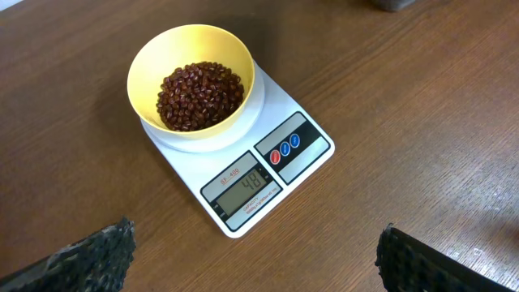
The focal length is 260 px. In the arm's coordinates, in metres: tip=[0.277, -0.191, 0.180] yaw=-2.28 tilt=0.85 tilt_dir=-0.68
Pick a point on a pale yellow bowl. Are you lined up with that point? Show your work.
Pale yellow bowl: pixel (195, 43)
Where the gripper would land if lowered straight down: (265, 249)
Gap right in the image ≈ -0.074 m
Gap up in the image ≈ 0.204 m
Image right, in the arm's axes = (cos(yaw), sin(yaw)) = (cos(-2.28), sin(-2.28)) = (-0.651, -0.759)
Image up, in the arm's axes = (-sin(yaw), cos(yaw)) = (0.759, -0.651)
Move = gap right × image right + gap up × image up = -0.074 × (-0.651, -0.759) + 0.204 × (0.759, -0.651) = (0.203, -0.077) m
Goal = tip + move = (0.277, -0.191) + (0.203, -0.077) = (0.480, -0.268) m
Length of the move = √(0.203² + (-0.077)²) = 0.217 m
Lined up (within 0.02 m)? 0.217 ≥ 0.02, so no
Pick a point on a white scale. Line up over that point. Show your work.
White scale: pixel (242, 167)
Where the gripper would land if lowered straight down: (265, 249)
Gap right in the image ≈ -0.025 m
Gap up in the image ≈ 0.081 m
Image right, in the arm's axes = (cos(yaw), sin(yaw)) = (cos(-2.28), sin(-2.28)) = (-0.651, -0.759)
Image up, in the arm's axes = (-sin(yaw), cos(yaw)) = (0.759, -0.651)
Move = gap right × image right + gap up × image up = -0.025 × (-0.651, -0.759) + 0.081 × (0.759, -0.651) = (0.078, -0.034) m
Goal = tip + move = (0.277, -0.191) + (0.078, -0.034) = (0.355, -0.225) m
Length of the move = √(0.078² + (-0.034)²) = 0.085 m
Lined up before moving (within 0.02 m)? 0.085 ≥ 0.02, so no
